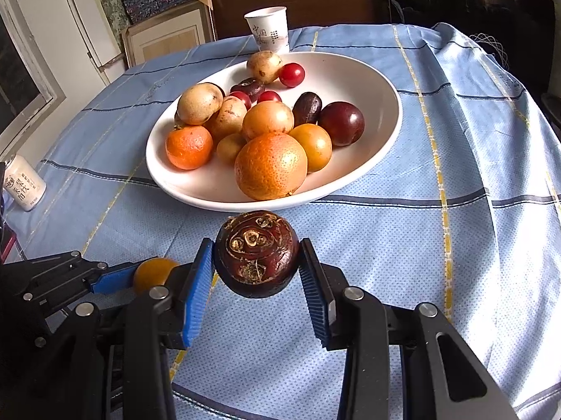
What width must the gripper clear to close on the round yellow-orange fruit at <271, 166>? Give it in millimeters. 46 millimeters
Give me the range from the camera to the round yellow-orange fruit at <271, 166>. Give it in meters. 0.15 meters
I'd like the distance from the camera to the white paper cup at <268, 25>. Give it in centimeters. 36 centimeters
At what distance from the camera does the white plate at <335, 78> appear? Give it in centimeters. 28 centimeters
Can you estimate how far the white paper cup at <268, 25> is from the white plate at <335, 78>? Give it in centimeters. 17 centimeters
